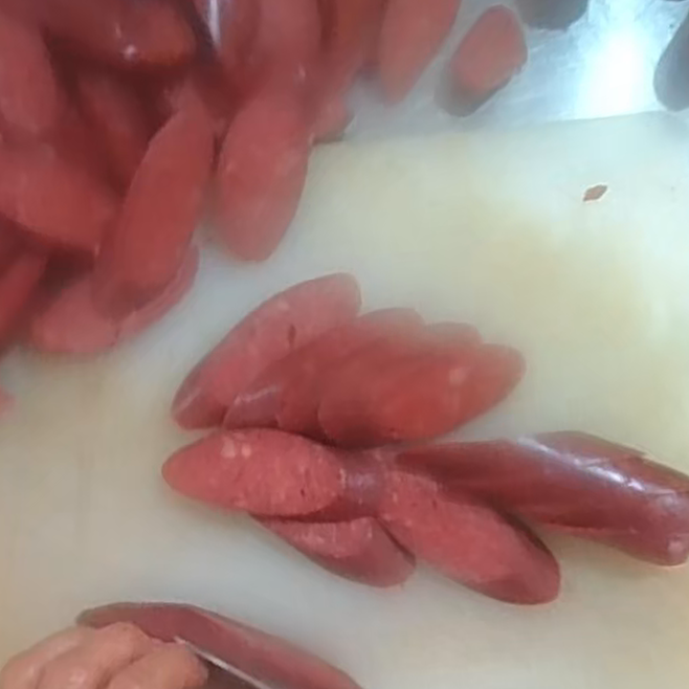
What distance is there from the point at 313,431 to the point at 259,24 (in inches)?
7.80

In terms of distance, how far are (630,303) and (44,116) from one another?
28.2cm

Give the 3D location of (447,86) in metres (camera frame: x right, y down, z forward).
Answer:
(0.057, -0.143, 0.427)

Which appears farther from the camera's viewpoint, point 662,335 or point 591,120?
point 591,120

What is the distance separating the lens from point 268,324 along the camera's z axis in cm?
35.2

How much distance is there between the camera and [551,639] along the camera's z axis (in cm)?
33.0

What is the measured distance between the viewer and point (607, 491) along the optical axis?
30.5 cm

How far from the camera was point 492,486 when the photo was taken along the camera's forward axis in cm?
31.2

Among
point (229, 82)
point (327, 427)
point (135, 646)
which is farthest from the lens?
point (229, 82)

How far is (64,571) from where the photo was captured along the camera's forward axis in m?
0.33

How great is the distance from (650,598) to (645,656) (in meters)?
0.02

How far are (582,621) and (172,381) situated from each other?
212 millimetres

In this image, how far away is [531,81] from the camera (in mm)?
424

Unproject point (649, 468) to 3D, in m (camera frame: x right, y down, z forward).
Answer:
(0.124, 0.051, 0.313)

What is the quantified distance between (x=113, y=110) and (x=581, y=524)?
0.27 m

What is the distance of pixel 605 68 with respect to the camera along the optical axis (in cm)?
42.7

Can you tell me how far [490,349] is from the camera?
347 millimetres

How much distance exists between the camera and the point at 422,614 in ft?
1.07

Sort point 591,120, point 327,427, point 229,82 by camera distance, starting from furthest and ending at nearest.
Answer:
point 591,120
point 229,82
point 327,427

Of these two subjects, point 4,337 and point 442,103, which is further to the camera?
point 442,103

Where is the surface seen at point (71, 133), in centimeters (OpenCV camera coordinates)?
(-12.2, -9.5, 34.4)

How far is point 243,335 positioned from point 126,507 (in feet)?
0.30
